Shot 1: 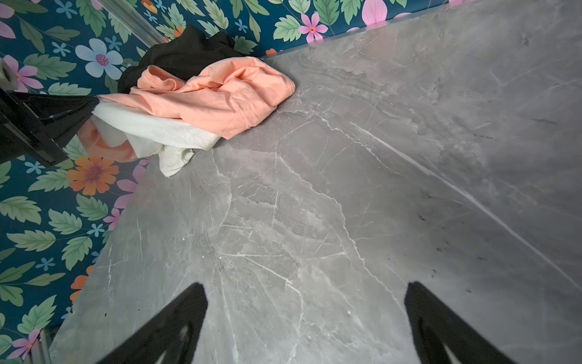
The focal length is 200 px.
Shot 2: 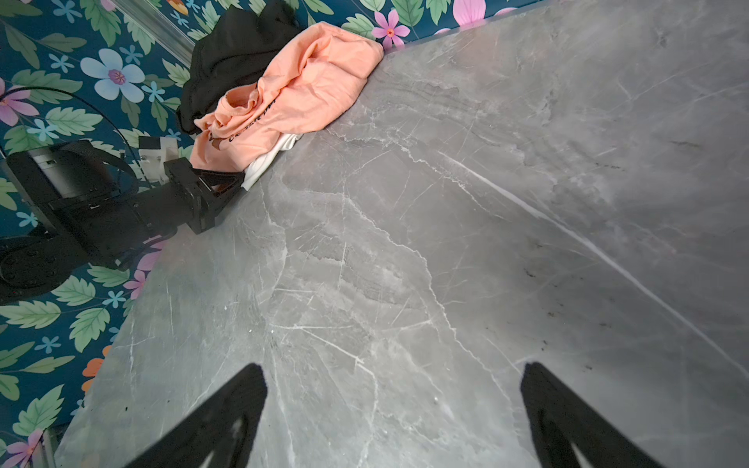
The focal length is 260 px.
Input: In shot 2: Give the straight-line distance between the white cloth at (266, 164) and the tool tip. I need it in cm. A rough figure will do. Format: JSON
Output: {"value_cm": 40}
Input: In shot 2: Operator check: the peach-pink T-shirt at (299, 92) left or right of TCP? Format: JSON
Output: {"value": "left"}
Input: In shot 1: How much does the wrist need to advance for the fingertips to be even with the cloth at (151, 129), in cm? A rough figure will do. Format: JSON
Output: {"value_cm": 30}
